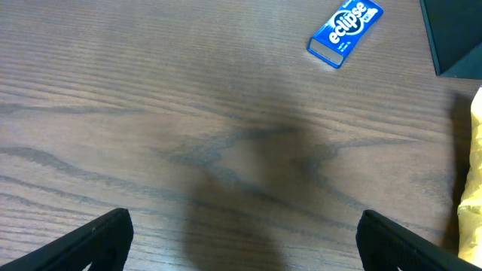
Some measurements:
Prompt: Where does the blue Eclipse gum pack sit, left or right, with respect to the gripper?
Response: right

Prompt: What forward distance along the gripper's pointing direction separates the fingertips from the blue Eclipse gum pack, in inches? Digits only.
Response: 6.7

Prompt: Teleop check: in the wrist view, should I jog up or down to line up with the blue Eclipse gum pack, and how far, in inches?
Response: 2.0 up

